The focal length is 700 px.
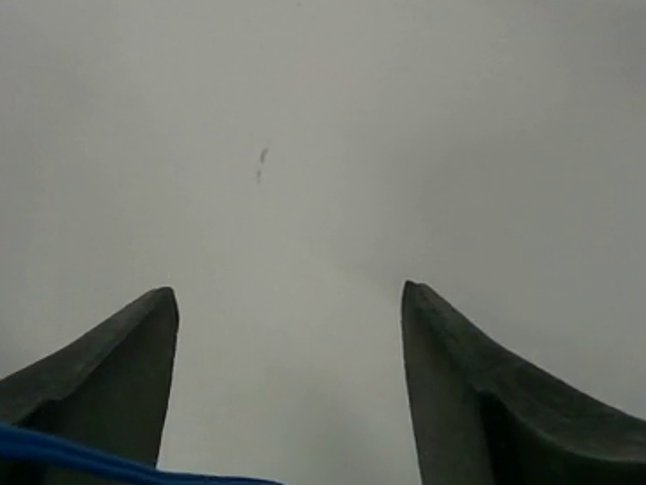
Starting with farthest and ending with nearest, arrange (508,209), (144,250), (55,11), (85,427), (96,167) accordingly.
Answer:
(55,11), (96,167), (144,250), (508,209), (85,427)

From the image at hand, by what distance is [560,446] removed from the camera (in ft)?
0.217

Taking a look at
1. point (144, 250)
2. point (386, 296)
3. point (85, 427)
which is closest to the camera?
point (85, 427)

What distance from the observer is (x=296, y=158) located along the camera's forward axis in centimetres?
26.5

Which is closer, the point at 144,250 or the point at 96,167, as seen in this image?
the point at 144,250

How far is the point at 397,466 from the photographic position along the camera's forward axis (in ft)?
0.747

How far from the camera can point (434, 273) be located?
8.96 inches

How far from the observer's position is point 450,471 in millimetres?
105

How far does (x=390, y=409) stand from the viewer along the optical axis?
0.232m

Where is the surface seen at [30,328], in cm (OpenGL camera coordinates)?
(-14.7, -4.3, -35.1)

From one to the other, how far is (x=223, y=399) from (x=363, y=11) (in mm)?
156

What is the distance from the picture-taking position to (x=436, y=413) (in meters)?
0.116

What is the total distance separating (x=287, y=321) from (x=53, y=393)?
0.566 feet

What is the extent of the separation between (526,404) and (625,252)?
0.415 ft

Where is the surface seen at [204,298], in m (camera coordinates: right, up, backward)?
(-0.048, -0.022, -0.284)

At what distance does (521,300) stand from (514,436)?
143 mm

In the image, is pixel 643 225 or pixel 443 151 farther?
pixel 443 151

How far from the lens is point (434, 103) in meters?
0.234

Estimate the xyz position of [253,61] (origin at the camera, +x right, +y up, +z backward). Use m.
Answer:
(-0.028, 0.074, -0.282)

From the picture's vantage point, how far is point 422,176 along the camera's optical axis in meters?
0.234

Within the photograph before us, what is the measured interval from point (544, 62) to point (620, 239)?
5.9cm

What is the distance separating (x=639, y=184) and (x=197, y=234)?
6.72 inches

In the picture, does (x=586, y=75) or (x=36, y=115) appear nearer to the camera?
(x=586, y=75)
